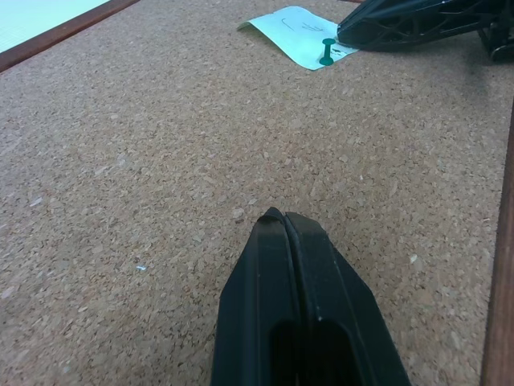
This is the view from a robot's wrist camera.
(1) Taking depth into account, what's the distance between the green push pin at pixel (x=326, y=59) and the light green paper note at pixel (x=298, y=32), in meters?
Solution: 0.036
